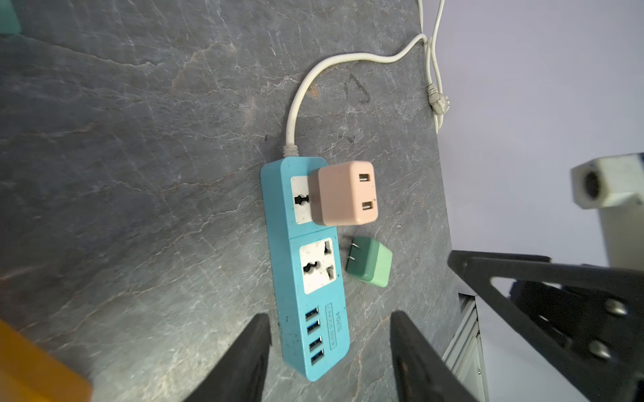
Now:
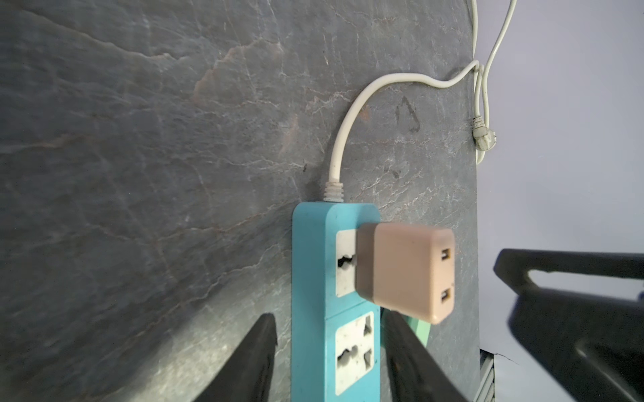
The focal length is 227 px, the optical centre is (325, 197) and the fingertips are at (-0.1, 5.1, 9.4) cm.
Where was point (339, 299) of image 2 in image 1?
[299, 225]
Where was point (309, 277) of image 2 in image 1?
[276, 215]
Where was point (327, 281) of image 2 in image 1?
[287, 212]
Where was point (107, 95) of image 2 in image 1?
[113, 95]
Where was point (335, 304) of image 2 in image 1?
[296, 228]
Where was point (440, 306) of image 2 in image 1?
[362, 212]
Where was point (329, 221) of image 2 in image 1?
[284, 169]
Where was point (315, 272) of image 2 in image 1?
[279, 209]
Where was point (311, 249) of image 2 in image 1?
[275, 194]
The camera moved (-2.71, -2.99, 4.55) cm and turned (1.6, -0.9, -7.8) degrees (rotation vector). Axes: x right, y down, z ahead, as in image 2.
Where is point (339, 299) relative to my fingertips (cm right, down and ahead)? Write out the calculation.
Same point in image 1: (299, 225)
Lens distortion: small
With the camera's turn undone = (299, 225) rotated by (-1.6, 0.9, 7.8) degrees = (299, 228)
Shift in y = 228 − 299 = -71 px
Pixels from centre = 228 − 197 = 31 px
Depth = (focal length × move down − pixels from centre × move ahead) / shift = (227 × (-2.99) − 31 × 4.55) / (-71) = (-678.73 − 141.05) / (-71) = -819.78 / (-71) = 11.5 cm
Right of the camera ≈ 0.7 cm
Down from the camera ≈ 4.8 cm
From the fingertips = (right, down, depth) − fingertips = (0.7, 4.8, 11.5) − (-0.1, 5.1, 9.4) = (0.8, -0.3, 2.1) cm
Between the fingers? no
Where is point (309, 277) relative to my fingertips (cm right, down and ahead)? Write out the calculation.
Same point in image 1: (276, 215)
Lens distortion: small
With the camera's turn undone = (276, 215) rotated by (-1.6, 0.9, 7.8) degrees = (277, 215)
Shift in y = 215 − 277 = -62 px
Pixels from centre = 215 − 197 = 18 px
Depth = (focal length × move down − pixels from centre × move ahead) / shift = (227 × (-2.99) − 18 × 4.55) / (-62) = (-678.73 − 81.9) / (-62) = -760.63 / (-62) = 12.3 cm
Right of the camera ≈ -0.9 cm
Down from the camera ≈ 4.1 cm
From the fingertips = (right, down, depth) − fingertips = (-0.9, 4.1, 12.3) − (-0.1, 5.1, 9.4) = (-0.8, -1.0, 2.9) cm
Between the fingers? no
